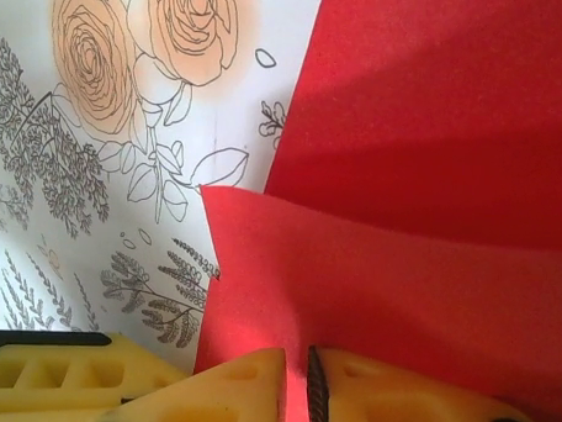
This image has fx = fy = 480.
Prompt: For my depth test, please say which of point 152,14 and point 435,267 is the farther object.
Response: Point 152,14.

